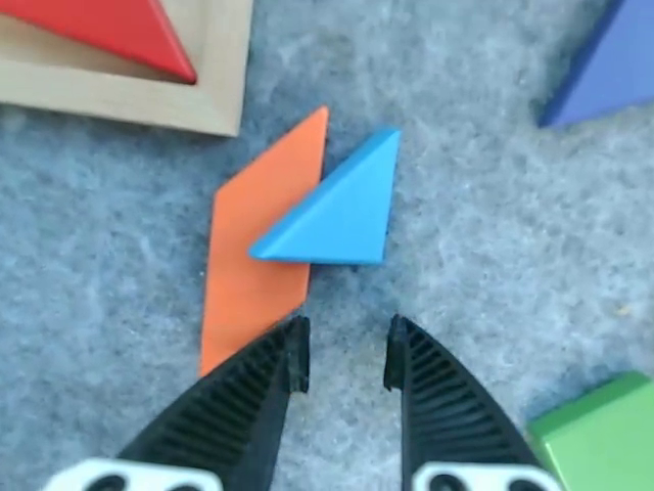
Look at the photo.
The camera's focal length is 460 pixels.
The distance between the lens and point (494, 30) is 12cm.
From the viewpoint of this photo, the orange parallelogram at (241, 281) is 11cm away.
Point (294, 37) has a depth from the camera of 11cm.
